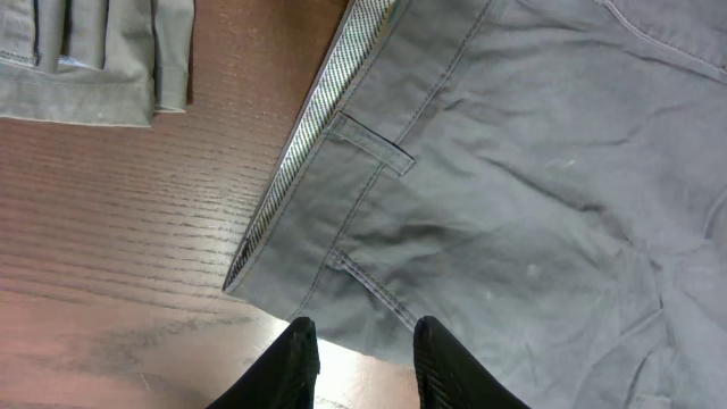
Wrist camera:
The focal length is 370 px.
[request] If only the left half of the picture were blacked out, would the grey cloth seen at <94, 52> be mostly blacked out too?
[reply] yes
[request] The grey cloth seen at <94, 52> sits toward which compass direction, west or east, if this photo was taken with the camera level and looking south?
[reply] east
